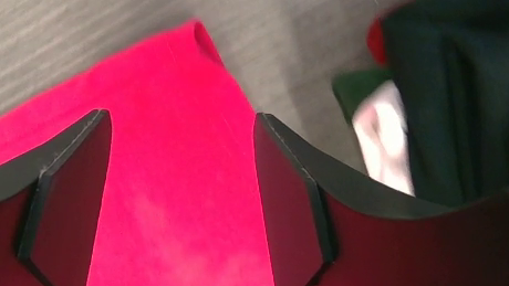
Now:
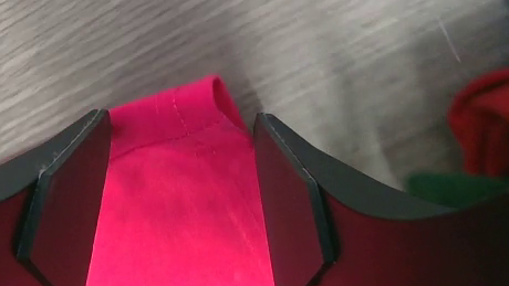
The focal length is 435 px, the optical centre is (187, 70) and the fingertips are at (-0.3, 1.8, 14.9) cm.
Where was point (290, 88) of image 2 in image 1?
[253, 27]
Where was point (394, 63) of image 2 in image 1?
[329, 7]
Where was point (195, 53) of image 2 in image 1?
[182, 3]
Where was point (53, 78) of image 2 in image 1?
[77, 28]
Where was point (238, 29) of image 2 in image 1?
out of view
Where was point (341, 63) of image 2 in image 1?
[290, 8]
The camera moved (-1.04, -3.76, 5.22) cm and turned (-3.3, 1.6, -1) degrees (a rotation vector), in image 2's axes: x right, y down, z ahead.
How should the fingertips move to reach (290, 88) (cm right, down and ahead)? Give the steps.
Match in image 1: (253, 27)
Lens distortion: small
With the camera's turn undone = (253, 27) rotated by (3.3, -1.6, 1) degrees = (242, 3)
Disparity in y = 3 - 88 = -85 px
Pixels from centre = 3 - 70 = -67 px
Depth = (focal length * move down - pixels from centre * move ahead) / disparity = (435 * (-3.76) - (-67) * 5.22) / (-85) = (-1635.6 - (-349.74)) / (-85) = -1285.86 / (-85) = 15.1 cm
Right of the camera = (x - centre x) * depth / focal length = (290 - 187) * 15.1 / 435 = 3.6 cm
Down from the camera = (y - centre y) * depth / focal length = (88 - 70) * 15.1 / 435 = 0.6 cm
From the fingertips = (right, down, depth) - fingertips = (3.6, 0.6, 15.1) - (-0.3, 1.8, 14.9) = (3.9, -1.2, 0.2) cm
Is that point where the fingertips would close? maybe
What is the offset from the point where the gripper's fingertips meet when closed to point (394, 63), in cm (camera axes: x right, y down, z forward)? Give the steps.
Match in image 1: (329, 7)
Lens distortion: small
With the camera's turn undone = (329, 7) rotated by (3.3, -1.6, 1) degrees = (318, -16)
Disparity in y = -16 - 63 = -79 px
Pixels from centre = -16 - 70 = -86 px
Depth = (focal length * move down - pixels from centre * move ahead) / disparity = (435 * (-3.76) - (-86) * 5.22) / (-79) = (-1635.6 - (-448.92)) / (-79) = -1186.68 / (-79) = 15.0 cm
Right of the camera = (x - centre x) * depth / focal length = (394 - 187) * 15.0 / 435 = 7.1 cm
Down from the camera = (y - centre y) * depth / focal length = (63 - 70) * 15.0 / 435 = -0.2 cm
From the fingertips = (right, down, depth) - fingertips = (7.1, -0.2, 15.0) - (-0.3, 1.8, 14.9) = (7.4, -2.0, 0.1) cm
Is that point where the fingertips would close? no
